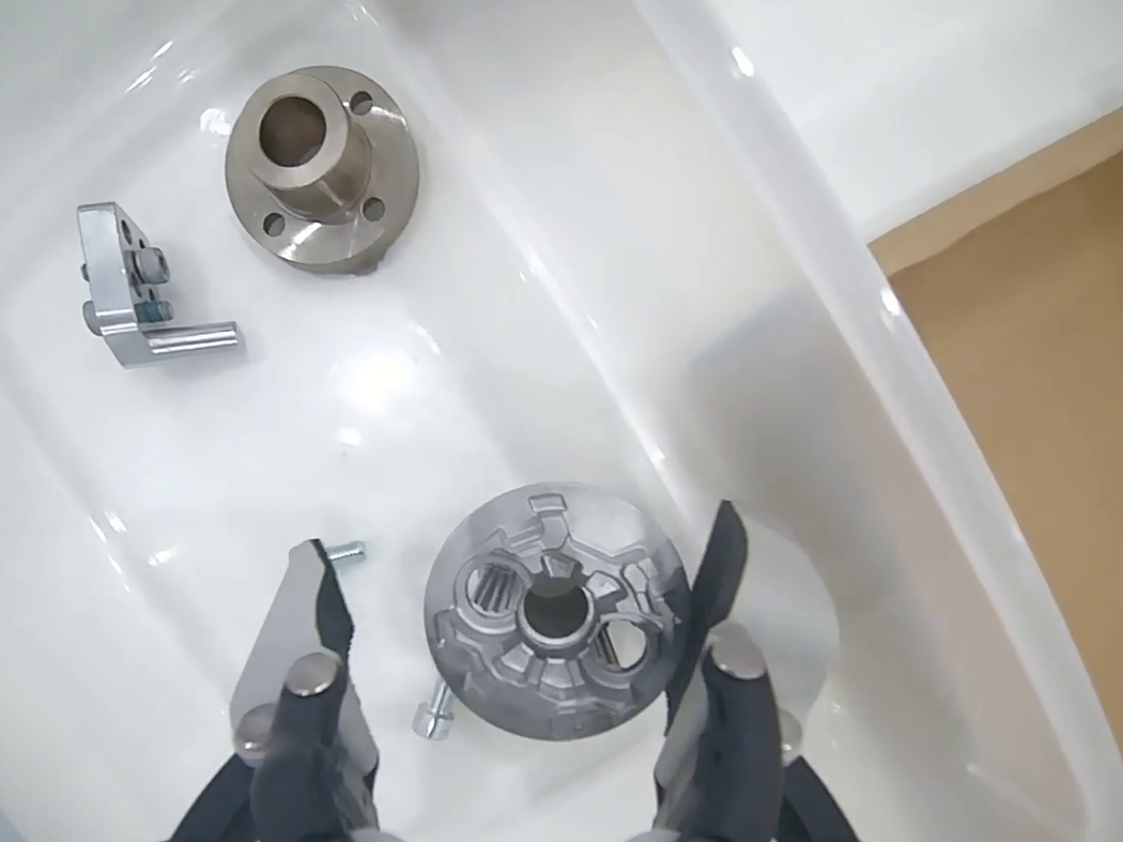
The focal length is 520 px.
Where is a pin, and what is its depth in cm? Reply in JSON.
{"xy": [198, 340], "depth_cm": 15.1}
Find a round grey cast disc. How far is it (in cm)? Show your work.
Pixel: (554, 629)
Endpoints: (425, 611), (687, 611)
Size in pixels = 687 - 425 = 262 px
Physical size ~ 5.6 cm
Depth = focal length * physical size / size in pixels = 520 * 5.6 / 262 = 11.1 cm
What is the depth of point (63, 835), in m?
0.172
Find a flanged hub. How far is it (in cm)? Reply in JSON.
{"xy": [324, 180], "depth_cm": 13.7}
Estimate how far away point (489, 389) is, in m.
0.160
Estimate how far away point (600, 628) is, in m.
0.105
